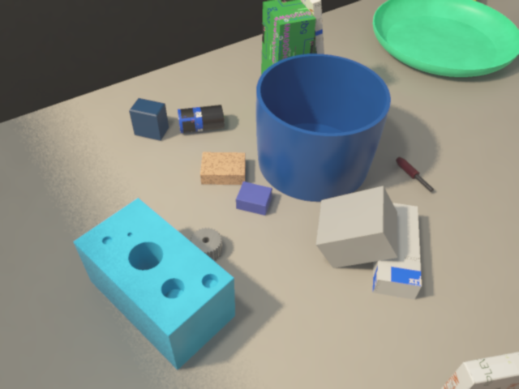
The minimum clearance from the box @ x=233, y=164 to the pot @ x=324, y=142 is 0.6 inches.
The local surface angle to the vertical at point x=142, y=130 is 0 deg.
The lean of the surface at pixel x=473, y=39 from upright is 90 deg.
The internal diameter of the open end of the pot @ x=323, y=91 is 5.7 inches.
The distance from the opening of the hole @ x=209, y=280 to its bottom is 0.4 inches.
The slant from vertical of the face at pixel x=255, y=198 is 89 deg.
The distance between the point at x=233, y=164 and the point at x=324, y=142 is 5.5 inches.
